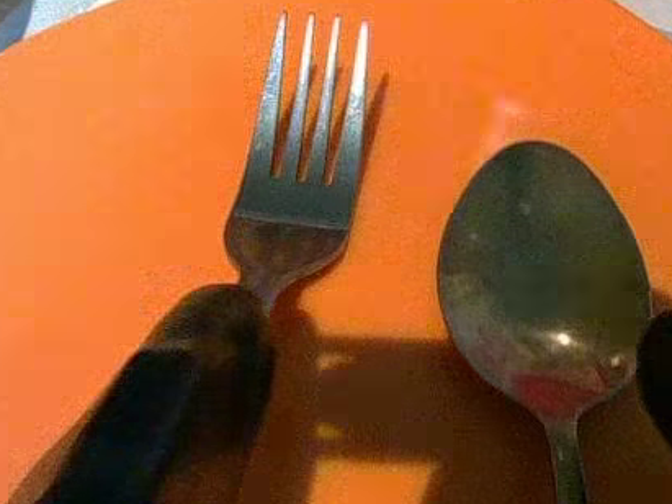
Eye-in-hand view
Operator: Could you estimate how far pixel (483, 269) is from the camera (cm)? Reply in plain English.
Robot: From where the picture was taken, pixel (483, 269) is about 11.3 centimetres away.
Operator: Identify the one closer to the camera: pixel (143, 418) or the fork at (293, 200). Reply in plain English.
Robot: In the comparison between pixel (143, 418) and the fork at (293, 200), the closer to the camera is pixel (143, 418).
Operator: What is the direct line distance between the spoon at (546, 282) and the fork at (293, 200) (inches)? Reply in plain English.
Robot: A straight line from the spoon at (546, 282) to the fork at (293, 200) would be 2.0 inches long.
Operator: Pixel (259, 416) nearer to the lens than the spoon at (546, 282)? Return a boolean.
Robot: True
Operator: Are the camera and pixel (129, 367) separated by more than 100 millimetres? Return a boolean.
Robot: False
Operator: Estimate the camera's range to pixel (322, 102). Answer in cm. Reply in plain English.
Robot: From the viewpoint of this photo, pixel (322, 102) is 14.2 centimetres away.
